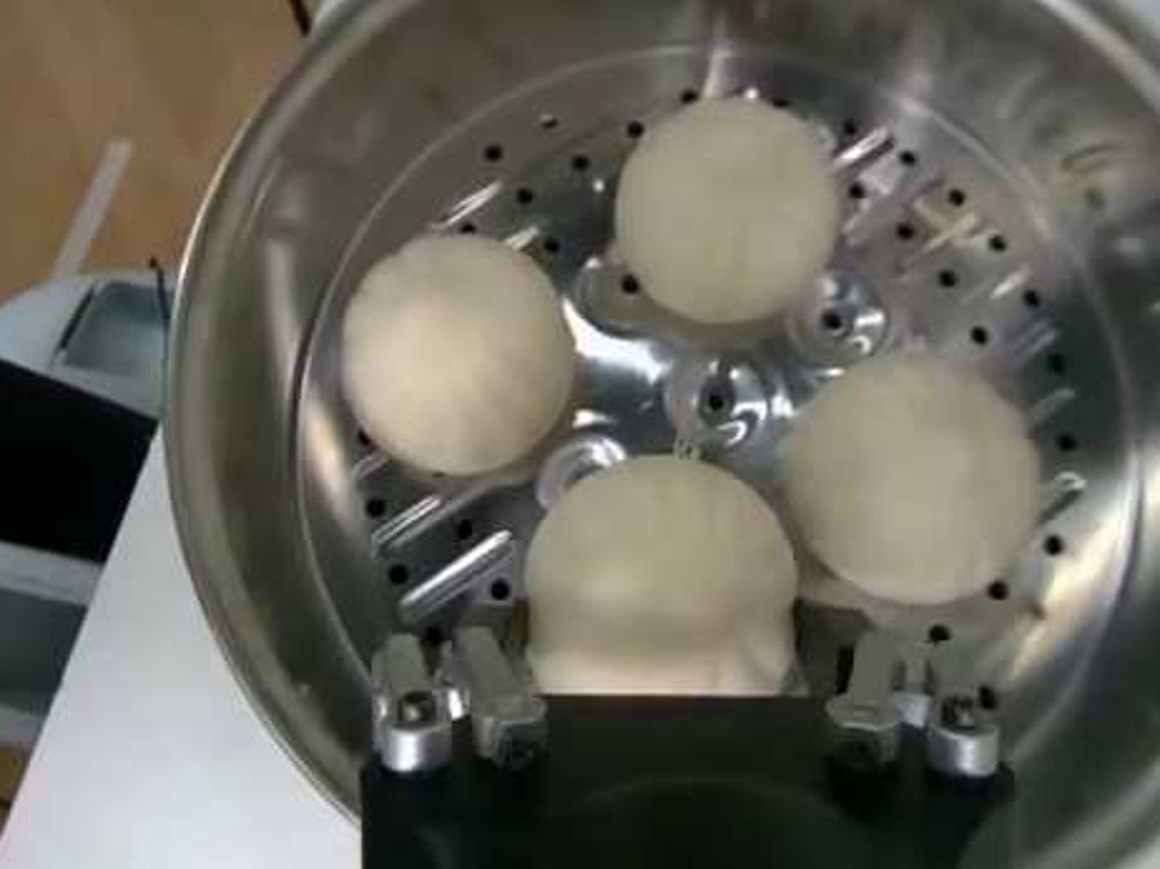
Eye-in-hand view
The breadth of the others is about 7.1 cm.
The others lies at roughly 23.9 cm from the camera.
